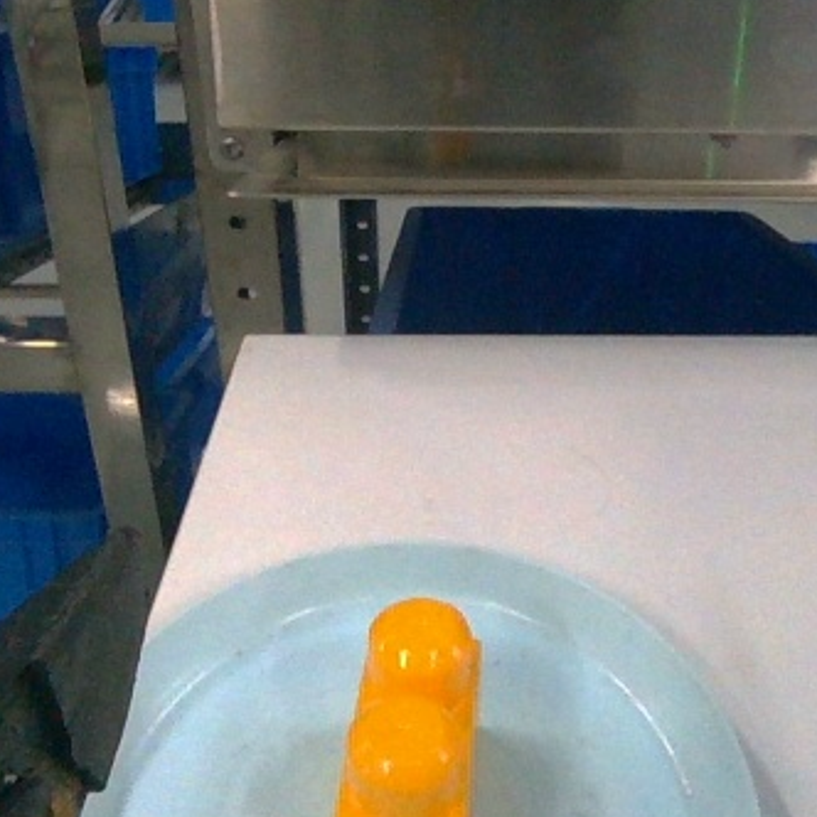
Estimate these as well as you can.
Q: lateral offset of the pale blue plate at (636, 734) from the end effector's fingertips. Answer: 4.3 cm to the right
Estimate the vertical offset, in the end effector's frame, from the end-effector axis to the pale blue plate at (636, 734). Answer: 16.8 cm down
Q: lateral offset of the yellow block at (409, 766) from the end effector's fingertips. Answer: 1.9 cm to the left
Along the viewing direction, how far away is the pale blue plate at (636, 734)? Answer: approx. 28.5 cm
